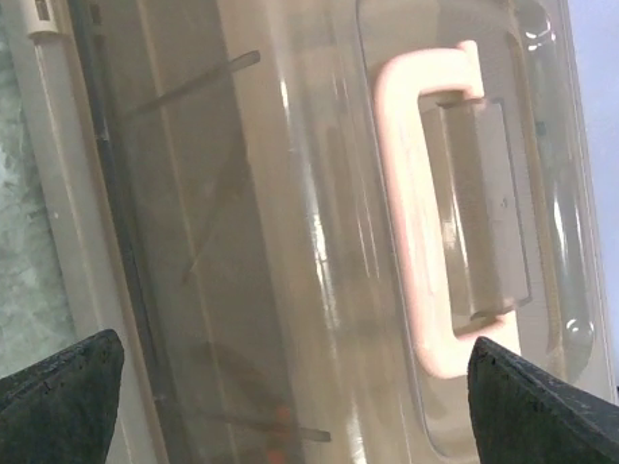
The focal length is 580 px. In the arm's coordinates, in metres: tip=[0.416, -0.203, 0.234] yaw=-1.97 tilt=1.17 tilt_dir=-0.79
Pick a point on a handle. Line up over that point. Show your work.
Handle: pixel (421, 73)
Spot straight below the gripper: (39, 344)
Offset right in the picture ≈ 0.053 m
Offset up in the picture ≈ 0.092 m
Picture right, in the arm's axes = (cos(yaw), sin(yaw)) = (cos(-1.97), sin(-1.97)) = (-0.389, -0.921)
Picture up, in the arm's axes = (-sin(yaw), cos(yaw)) = (0.921, -0.389)
Move = offset right × picture right + offset up × picture up = 0.053 × (-0.389, -0.921) + 0.092 × (0.921, -0.389) = (0.064, -0.085) m
Goal = tip + move = (0.416, -0.203) + (0.064, -0.085) = (0.480, -0.288) m
Length of the move = √(0.064² + (-0.085)²) = 0.106 m
Lined up before moving (within 0.02 m)? 0.106 ≥ 0.02, so no
